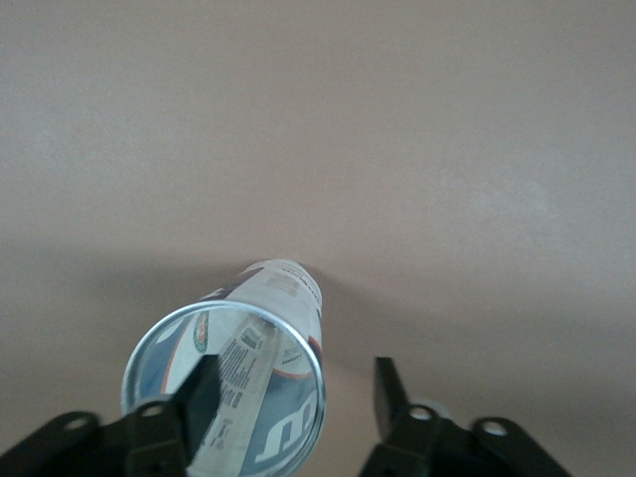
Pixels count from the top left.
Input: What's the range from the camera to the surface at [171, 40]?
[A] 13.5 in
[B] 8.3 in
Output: A
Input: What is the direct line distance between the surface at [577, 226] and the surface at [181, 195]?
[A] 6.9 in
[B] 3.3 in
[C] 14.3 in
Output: C
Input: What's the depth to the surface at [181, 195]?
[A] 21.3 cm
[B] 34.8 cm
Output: B
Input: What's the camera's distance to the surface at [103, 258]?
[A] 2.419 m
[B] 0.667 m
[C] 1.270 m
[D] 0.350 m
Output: D
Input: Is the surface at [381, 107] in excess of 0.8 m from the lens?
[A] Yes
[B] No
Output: B
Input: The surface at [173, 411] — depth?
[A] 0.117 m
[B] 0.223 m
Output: A
